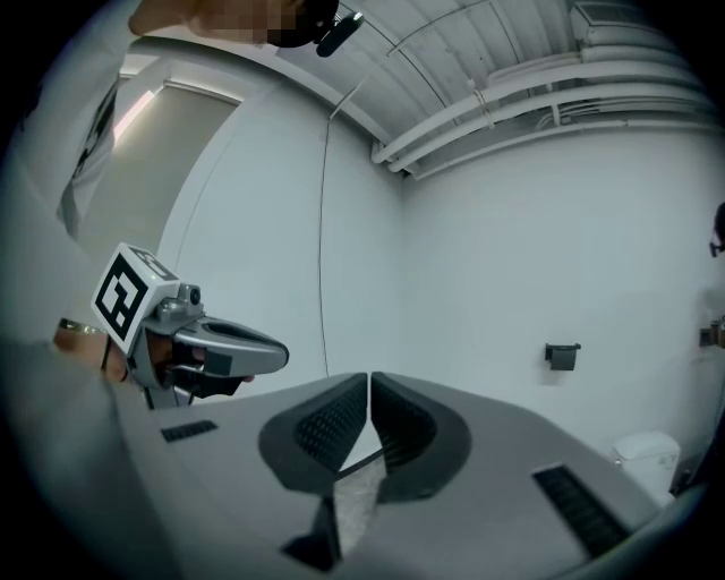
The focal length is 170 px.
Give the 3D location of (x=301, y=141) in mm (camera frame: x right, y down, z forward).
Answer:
(-431, -970, 875)

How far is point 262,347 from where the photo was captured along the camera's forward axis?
0.14 metres

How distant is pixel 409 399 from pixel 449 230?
4.615 ft

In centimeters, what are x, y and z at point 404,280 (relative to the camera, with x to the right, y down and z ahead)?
(32.8, -7.1, 147.0)

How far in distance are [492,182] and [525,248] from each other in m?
0.58

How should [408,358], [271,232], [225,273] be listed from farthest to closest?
1. [408,358]
2. [271,232]
3. [225,273]

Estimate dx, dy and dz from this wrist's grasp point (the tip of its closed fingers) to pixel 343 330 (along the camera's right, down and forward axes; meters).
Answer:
(-0.135, 0.200, 0.903)

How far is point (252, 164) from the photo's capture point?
0.68m

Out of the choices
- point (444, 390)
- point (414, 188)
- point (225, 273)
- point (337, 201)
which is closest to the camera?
point (444, 390)

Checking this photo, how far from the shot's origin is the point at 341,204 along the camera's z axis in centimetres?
106.9

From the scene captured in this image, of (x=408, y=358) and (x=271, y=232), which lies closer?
(x=271, y=232)

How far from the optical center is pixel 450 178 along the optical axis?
4.150 feet

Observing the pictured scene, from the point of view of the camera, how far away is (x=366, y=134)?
132.4 cm

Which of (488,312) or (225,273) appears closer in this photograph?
(225,273)

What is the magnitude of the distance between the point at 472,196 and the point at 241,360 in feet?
5.10

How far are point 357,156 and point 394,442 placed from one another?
1642 millimetres

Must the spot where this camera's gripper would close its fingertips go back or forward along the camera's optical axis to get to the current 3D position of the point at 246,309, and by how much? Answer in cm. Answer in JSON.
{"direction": "forward", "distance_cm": 54.9}

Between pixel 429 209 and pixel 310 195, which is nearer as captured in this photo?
pixel 310 195

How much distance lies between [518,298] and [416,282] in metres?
0.75

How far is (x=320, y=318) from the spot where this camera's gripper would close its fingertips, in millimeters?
847

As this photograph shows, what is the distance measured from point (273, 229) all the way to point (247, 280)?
283mm

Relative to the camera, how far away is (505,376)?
77.9 centimetres

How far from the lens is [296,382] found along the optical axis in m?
0.78

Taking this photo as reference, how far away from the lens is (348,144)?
1157mm

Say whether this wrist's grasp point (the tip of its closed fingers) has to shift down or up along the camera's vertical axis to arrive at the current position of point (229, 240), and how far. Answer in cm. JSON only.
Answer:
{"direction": "up", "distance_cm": 26.4}

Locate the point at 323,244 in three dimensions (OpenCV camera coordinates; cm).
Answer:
(-25.6, -25.8, 96.0)

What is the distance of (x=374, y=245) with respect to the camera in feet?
4.13
